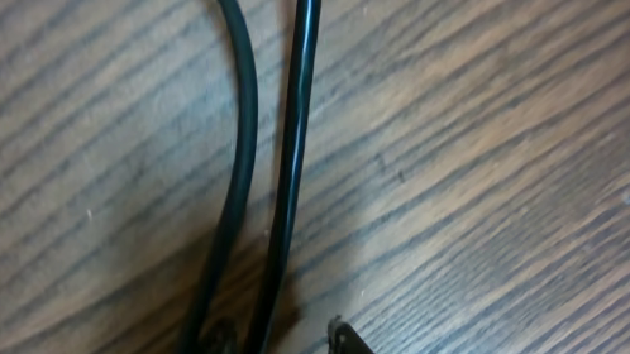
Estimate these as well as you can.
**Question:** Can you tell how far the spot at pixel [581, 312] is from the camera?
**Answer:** around 123 millimetres

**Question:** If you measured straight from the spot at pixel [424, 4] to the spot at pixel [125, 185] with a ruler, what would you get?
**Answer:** around 97 millimetres

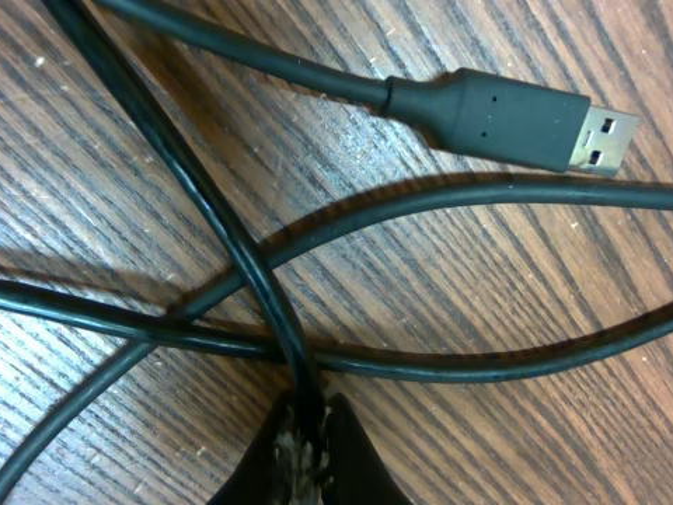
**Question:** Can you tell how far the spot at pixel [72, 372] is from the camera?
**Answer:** around 86 millimetres

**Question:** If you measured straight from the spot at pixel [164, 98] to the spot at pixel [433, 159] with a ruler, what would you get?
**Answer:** around 51 millimetres

